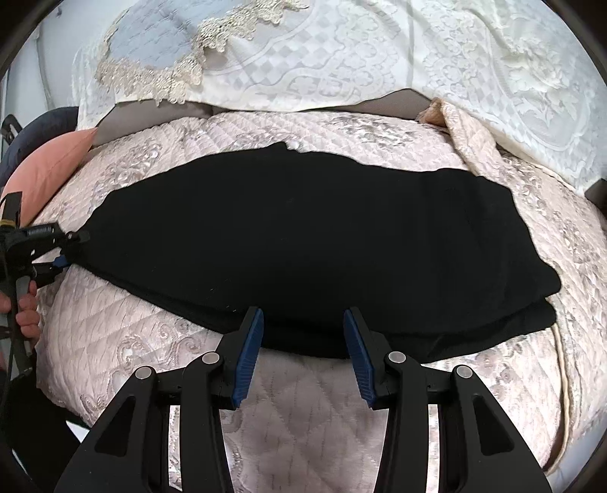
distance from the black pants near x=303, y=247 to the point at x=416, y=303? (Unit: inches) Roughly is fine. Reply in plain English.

My estimate is 3 inches.

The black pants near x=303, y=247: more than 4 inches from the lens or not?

yes

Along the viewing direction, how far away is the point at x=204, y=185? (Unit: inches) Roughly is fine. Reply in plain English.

The depth is 9 inches.

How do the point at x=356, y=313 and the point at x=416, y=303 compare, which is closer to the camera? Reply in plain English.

The point at x=356, y=313, I think.

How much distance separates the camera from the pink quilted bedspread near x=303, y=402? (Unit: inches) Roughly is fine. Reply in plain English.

Maybe 4 inches.

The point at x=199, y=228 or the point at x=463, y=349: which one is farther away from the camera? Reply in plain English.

Looks like the point at x=199, y=228.

